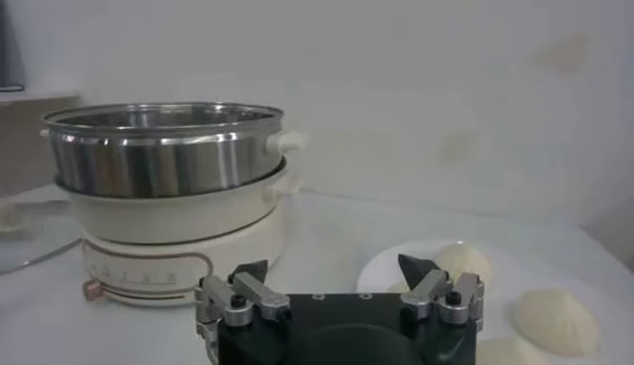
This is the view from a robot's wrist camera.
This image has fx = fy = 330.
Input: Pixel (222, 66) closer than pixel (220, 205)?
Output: No.
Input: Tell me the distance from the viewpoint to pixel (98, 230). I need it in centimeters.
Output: About 37.8 cm.
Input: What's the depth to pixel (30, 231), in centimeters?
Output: About 58.2 cm.
